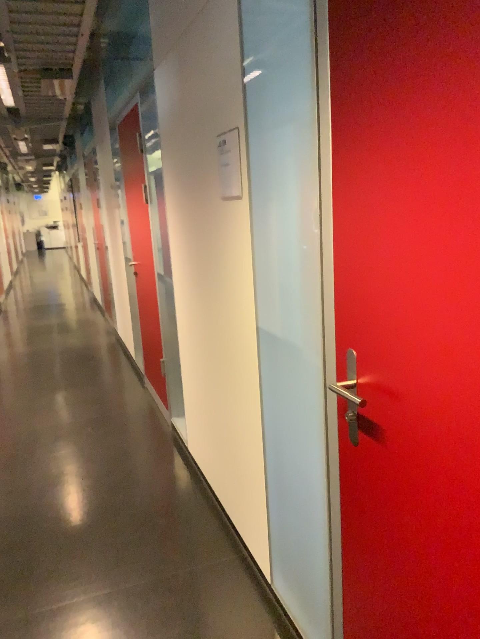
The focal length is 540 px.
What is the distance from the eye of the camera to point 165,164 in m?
2.71

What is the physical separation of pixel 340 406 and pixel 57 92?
297 cm

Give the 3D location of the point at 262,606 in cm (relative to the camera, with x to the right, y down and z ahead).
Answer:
(9, 109, 198)

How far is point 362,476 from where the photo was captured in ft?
4.07

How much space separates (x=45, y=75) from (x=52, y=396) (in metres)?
2.43

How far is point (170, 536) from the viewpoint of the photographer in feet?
7.95

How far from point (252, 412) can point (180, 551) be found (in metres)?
0.83

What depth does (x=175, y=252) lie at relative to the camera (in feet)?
9.27

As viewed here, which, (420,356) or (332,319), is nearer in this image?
(420,356)

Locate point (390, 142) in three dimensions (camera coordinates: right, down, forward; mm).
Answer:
(276, -311, 978)

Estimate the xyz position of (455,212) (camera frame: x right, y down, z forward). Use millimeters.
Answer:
(340, -158, 843)

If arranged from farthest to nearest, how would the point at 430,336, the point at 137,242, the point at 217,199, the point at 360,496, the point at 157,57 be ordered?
1. the point at 137,242
2. the point at 157,57
3. the point at 217,199
4. the point at 360,496
5. the point at 430,336

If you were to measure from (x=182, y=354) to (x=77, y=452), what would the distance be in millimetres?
979

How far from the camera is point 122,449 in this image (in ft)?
10.9

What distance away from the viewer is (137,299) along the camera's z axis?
4340 mm

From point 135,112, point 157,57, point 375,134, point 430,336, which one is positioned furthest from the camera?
point 135,112

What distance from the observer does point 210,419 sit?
2.55 m

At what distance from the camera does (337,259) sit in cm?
123

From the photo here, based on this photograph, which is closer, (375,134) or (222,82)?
(375,134)

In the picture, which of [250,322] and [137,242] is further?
[137,242]

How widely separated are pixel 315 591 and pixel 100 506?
147 cm

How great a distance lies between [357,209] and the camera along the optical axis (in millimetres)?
1113

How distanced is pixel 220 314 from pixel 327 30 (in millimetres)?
1256
